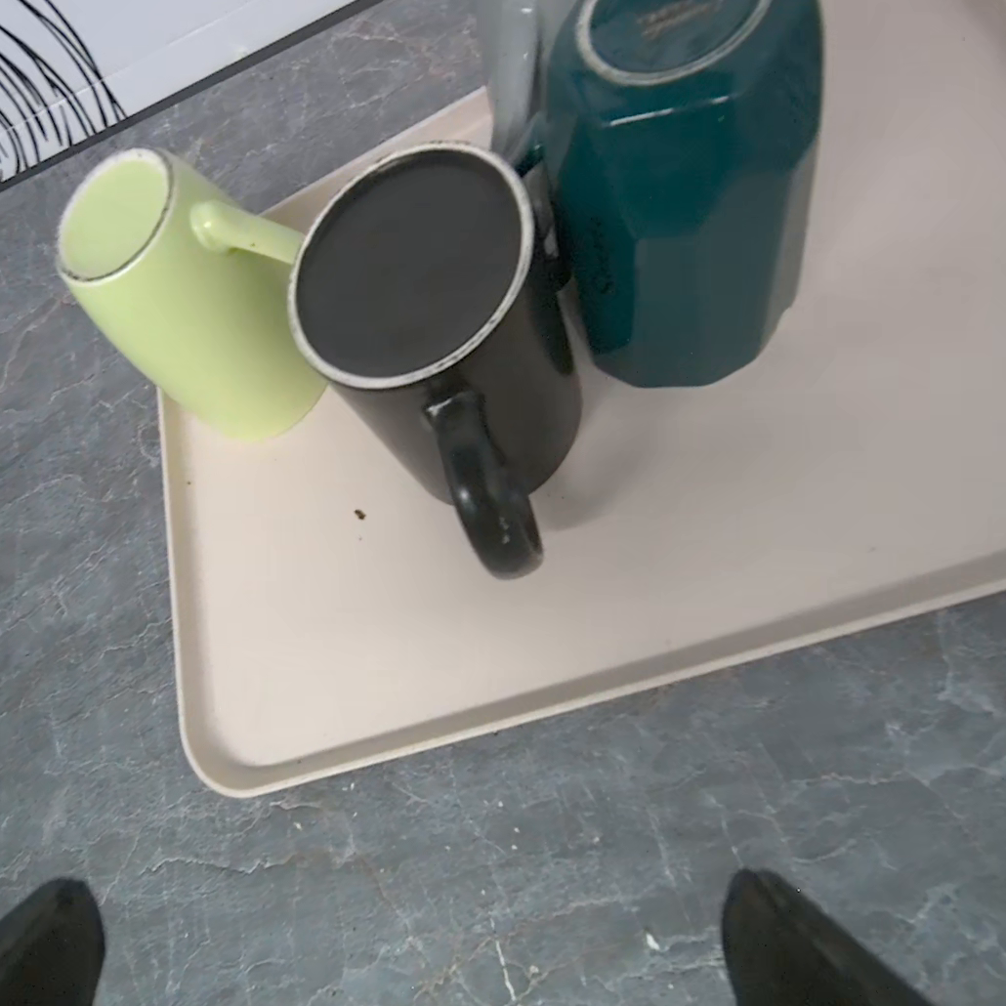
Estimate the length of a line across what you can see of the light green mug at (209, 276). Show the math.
Real size ≈ 7.8 cm
Edge pixels: (148, 377), (248, 213)
Apparent size = √((248 - 148)² + (377 - 213)²) = 192 px
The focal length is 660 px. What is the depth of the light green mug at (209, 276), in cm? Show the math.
Distance = focal length · real size / apparent size = 660 · 7.8 / 192 = 26.8 cm
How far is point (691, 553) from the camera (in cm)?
23.4
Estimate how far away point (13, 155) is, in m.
0.511
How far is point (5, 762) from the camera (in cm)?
33.3
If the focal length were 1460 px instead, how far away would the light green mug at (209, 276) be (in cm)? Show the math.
Distance = focal length · real size / apparent size = 1460 · 7.8 / 192 = 59.3 cm
